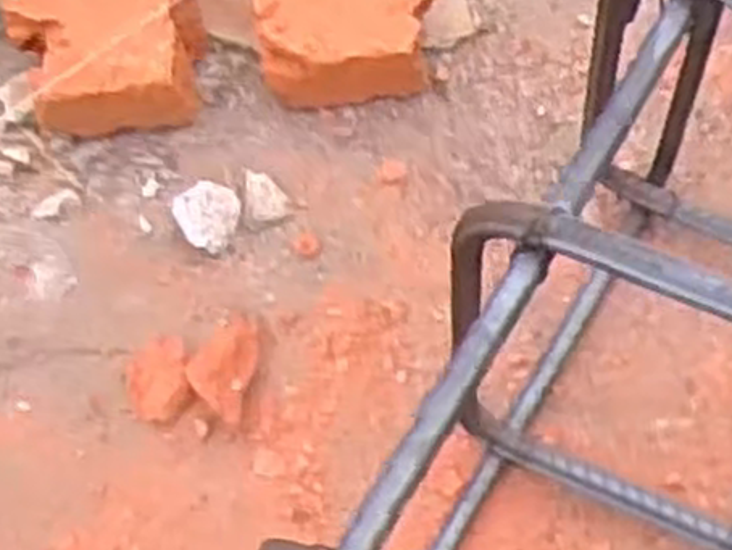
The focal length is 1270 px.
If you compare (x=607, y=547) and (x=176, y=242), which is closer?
(x=607, y=547)

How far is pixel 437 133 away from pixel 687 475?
7.56 inches

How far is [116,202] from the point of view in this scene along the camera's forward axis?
1.891ft

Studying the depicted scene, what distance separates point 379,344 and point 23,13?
0.216 m

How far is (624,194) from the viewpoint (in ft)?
1.812

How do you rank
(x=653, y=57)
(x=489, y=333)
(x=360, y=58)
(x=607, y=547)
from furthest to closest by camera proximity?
(x=360, y=58)
(x=607, y=547)
(x=653, y=57)
(x=489, y=333)

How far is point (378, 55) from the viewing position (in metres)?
0.562

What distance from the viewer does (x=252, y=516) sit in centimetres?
52.2

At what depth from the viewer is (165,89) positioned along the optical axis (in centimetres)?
55.5

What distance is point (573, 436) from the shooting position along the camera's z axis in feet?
1.714

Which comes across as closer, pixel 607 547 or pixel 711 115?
pixel 607 547

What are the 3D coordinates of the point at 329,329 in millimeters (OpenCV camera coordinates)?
(-16, 24, 551)

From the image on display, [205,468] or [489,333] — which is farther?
[205,468]

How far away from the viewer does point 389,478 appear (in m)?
0.328

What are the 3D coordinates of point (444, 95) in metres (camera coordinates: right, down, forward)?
(0.037, -0.083, 0.598)

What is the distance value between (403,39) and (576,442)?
0.191 metres

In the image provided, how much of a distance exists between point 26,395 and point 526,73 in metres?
0.272

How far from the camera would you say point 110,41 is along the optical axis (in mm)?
563

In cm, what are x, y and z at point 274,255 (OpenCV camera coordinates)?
(-4.1, -0.9, 57.0)

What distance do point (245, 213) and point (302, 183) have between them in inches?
1.16

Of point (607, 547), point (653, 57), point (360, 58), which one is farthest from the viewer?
point (360, 58)

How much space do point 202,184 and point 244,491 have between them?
0.136 meters

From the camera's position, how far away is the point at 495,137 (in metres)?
0.589
